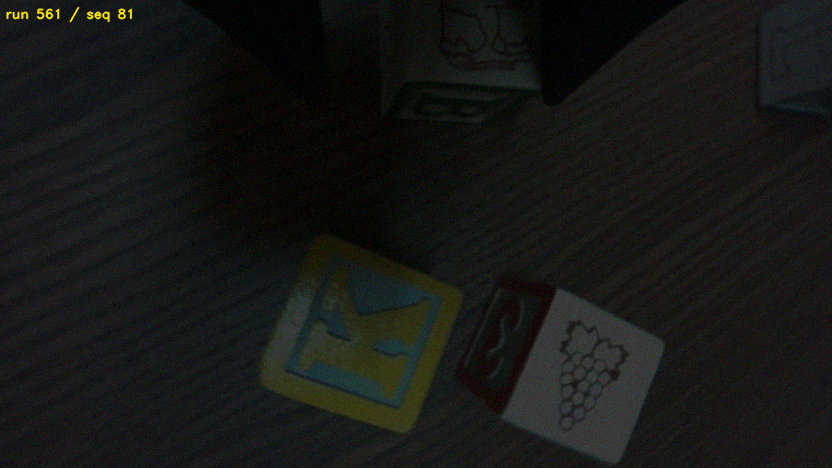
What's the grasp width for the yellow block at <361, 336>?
1.2in
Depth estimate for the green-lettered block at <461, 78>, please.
3.2in
